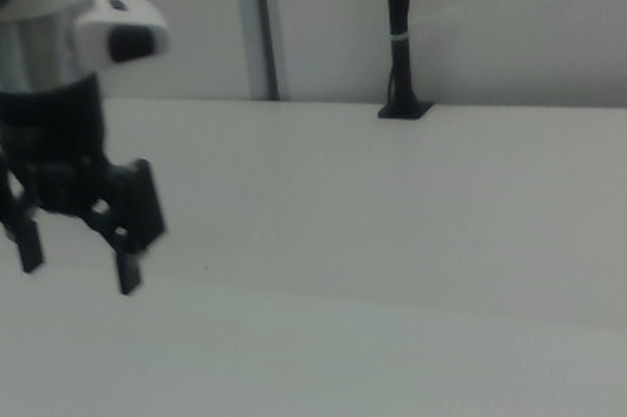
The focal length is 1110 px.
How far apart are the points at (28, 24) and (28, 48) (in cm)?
1.5
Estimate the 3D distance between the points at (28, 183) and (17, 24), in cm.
13.3
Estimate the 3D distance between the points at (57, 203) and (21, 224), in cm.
4.5
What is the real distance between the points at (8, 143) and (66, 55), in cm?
8.0
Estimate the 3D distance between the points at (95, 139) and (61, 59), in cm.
6.9
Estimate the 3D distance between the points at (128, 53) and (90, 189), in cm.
9.9
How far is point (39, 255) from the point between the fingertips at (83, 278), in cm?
4.5
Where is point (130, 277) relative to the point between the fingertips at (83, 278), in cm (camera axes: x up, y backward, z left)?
-0.1, 3.8, -3.8
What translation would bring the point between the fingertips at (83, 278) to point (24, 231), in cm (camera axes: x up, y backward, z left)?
3.6, 0.3, 4.4
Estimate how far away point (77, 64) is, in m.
0.716
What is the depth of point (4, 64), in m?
0.706
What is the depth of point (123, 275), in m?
0.806
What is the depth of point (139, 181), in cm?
76.0
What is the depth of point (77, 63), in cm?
71.6
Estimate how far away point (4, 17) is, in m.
0.688
